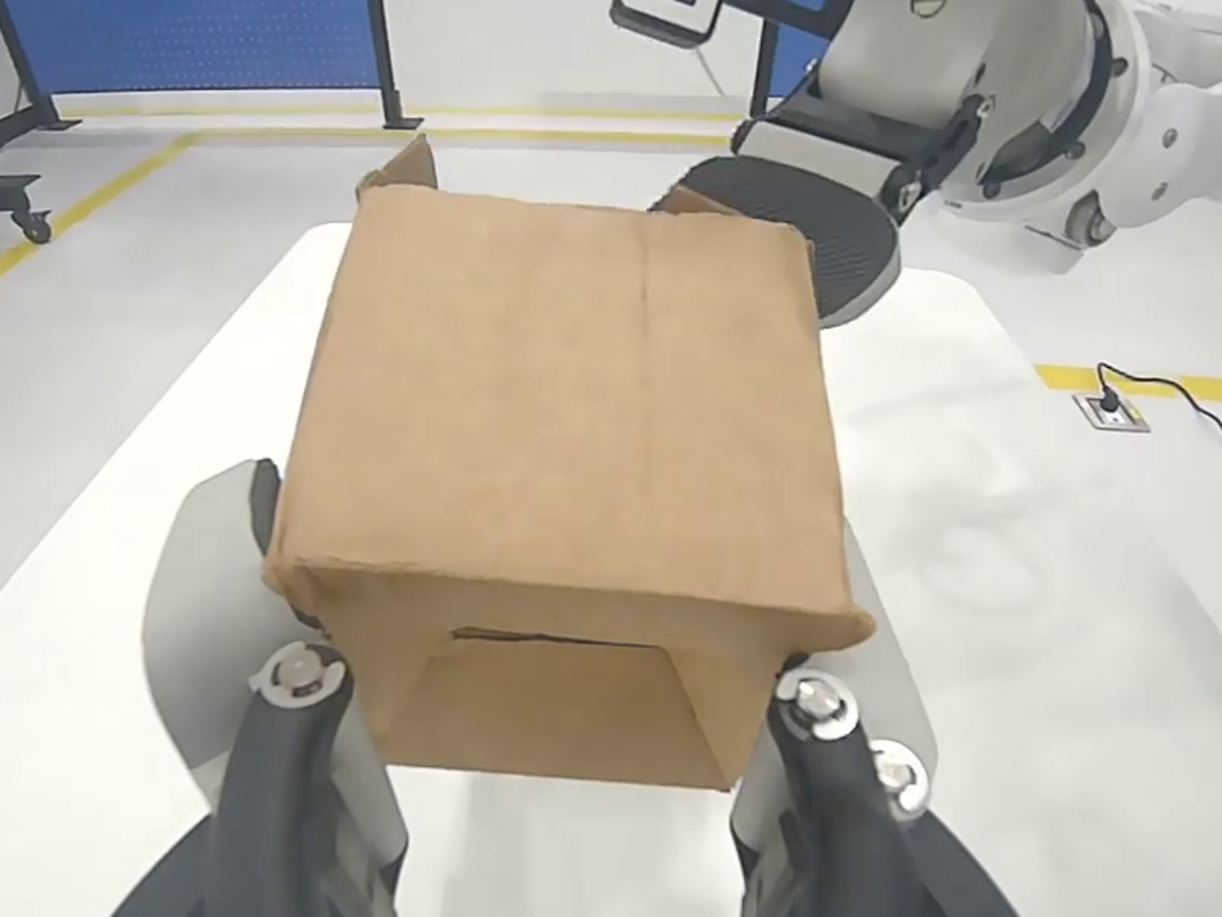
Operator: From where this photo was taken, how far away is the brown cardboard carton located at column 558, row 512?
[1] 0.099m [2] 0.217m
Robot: [1] 0.099m
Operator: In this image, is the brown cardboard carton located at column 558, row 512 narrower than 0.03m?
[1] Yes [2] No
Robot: [2] No
